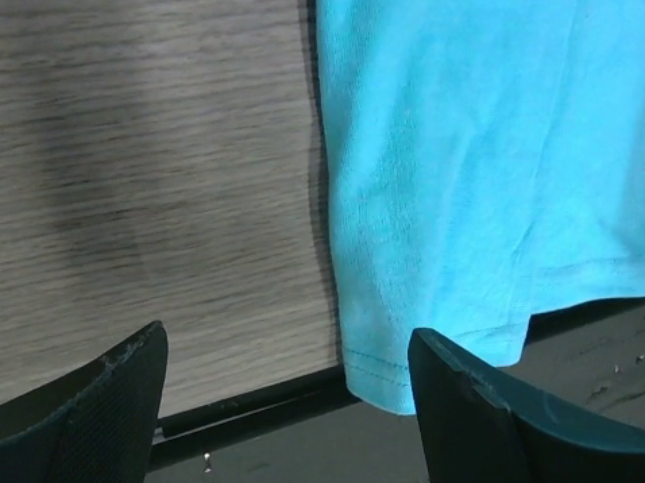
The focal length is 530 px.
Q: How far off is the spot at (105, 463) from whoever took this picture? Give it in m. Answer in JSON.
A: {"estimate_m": 0.095}
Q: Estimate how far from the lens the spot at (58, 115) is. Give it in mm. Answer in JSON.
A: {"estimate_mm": 132}
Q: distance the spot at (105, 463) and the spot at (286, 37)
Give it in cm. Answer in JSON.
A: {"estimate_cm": 11.6}
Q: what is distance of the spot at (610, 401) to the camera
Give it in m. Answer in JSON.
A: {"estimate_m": 0.284}
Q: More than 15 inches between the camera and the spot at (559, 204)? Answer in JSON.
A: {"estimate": false}
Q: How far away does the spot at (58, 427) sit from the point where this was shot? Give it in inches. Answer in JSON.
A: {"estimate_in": 3.0}
